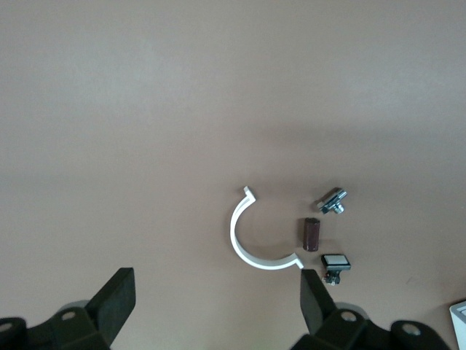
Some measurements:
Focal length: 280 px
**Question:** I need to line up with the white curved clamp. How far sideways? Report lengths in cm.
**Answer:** Right by 5.8 centimeters

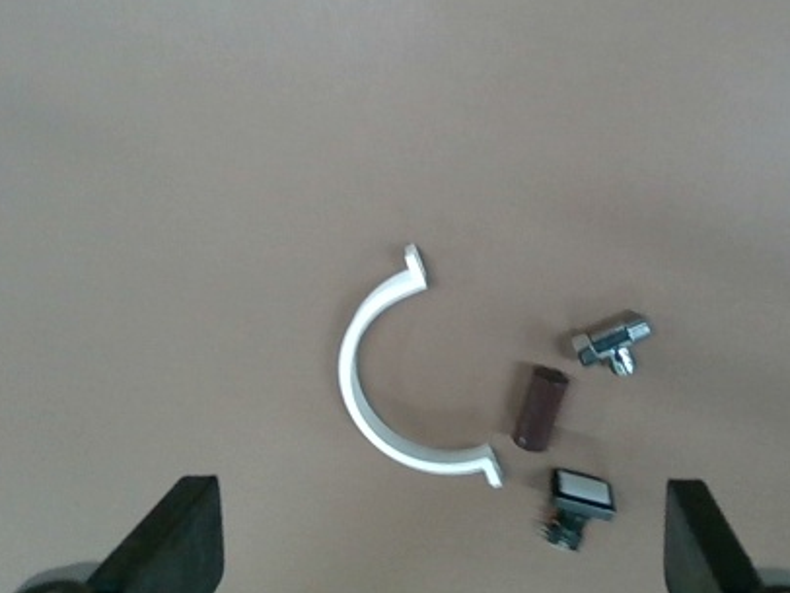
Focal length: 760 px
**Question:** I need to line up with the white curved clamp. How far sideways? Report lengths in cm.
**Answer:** Left by 5.8 centimeters

